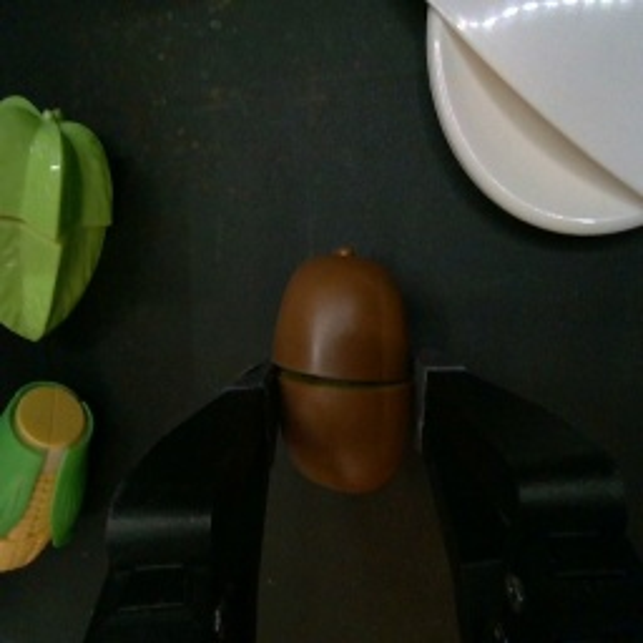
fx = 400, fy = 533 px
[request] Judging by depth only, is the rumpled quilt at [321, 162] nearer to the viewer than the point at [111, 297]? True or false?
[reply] I can't see the rumpled quilt here.
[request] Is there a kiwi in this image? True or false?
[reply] true
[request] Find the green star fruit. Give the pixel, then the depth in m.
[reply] [51, 214], 0.15 meters
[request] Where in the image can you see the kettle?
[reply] I can't find the kettle in this picture.
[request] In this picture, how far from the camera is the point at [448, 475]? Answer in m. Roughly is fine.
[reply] 0.11 meters
